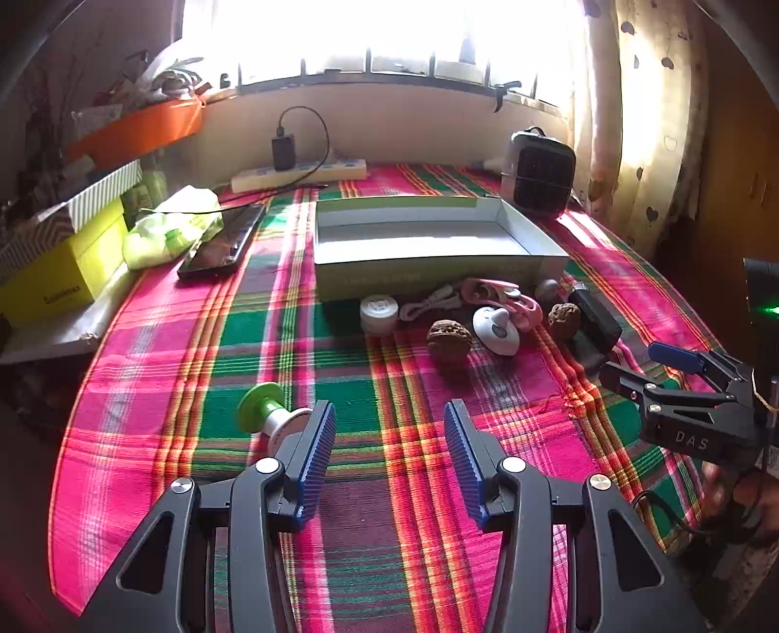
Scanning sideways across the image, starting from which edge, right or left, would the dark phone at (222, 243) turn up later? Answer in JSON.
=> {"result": "right"}
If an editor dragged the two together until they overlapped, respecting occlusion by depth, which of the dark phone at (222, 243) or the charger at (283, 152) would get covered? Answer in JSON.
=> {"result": "the charger"}
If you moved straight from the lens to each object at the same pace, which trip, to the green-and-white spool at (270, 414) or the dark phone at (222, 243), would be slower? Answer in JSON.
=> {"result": "the dark phone"}
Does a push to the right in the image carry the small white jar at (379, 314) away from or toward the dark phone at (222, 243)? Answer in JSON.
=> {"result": "away from"}
